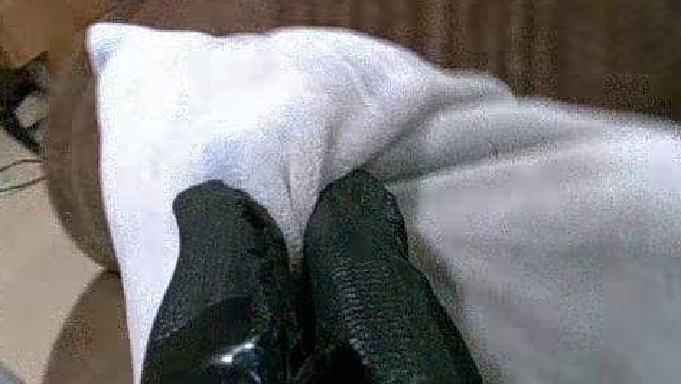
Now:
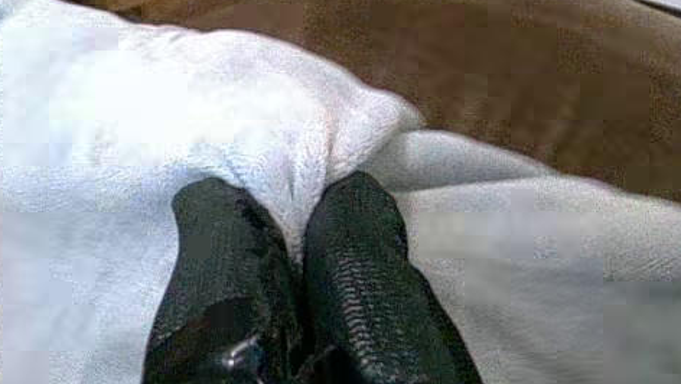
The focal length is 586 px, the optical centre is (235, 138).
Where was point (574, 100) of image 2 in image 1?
out of view
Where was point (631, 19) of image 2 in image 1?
out of view
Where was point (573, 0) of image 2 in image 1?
out of view
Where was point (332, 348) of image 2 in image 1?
on the gripper
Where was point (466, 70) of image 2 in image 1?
out of view
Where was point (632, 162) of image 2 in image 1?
out of view
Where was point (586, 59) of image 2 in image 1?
out of view
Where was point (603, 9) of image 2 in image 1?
out of view
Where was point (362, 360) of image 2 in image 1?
on the gripper
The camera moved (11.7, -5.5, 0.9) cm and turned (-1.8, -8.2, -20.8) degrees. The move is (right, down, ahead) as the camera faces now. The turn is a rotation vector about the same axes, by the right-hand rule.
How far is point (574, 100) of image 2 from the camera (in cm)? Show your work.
Same point in image 1: out of view, so can't triangulate
Estimated depth ≈ 49.2 cm
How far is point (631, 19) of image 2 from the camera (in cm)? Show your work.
Same point in image 1: out of view, so can't triangulate
Estimated depth ≈ 50.3 cm
